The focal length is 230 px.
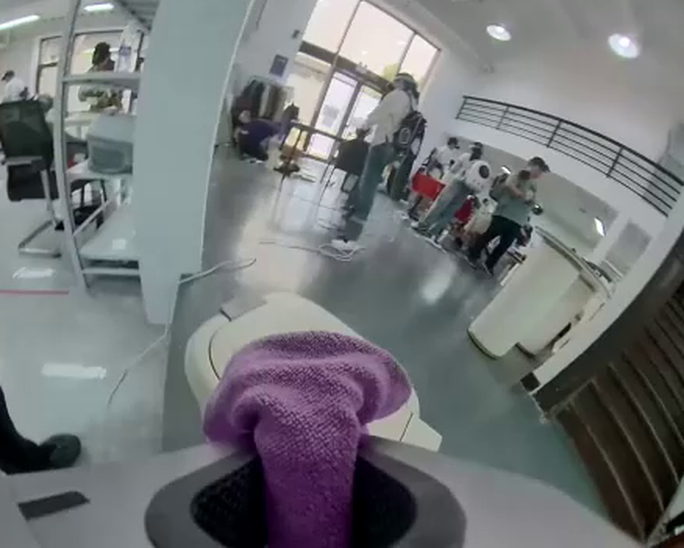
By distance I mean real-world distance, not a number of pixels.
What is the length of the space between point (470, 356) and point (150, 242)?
5.495 ft

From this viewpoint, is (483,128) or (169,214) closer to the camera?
(169,214)

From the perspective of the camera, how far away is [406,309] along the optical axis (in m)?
1.385

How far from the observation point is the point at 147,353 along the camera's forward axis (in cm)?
78.5

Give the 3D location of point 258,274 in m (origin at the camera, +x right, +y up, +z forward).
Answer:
(-0.399, 0.007, 1.096)

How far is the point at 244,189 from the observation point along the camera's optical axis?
2.250 m

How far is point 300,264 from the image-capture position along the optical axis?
4.397 feet

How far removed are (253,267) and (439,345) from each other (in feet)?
3.461

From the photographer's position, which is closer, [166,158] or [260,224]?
[166,158]

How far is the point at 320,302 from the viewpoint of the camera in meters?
1.103

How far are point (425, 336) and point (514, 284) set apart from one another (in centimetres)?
63.2

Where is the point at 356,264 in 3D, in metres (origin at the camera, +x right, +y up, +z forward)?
(0.102, 0.066, 1.646)

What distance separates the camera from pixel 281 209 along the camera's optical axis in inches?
81.14

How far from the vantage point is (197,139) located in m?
0.643

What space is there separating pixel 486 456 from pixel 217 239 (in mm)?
1652

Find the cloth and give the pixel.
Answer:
[306, 408]

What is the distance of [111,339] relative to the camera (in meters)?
0.751

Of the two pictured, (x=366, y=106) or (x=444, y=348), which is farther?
(x=366, y=106)

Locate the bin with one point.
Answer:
(211, 341)
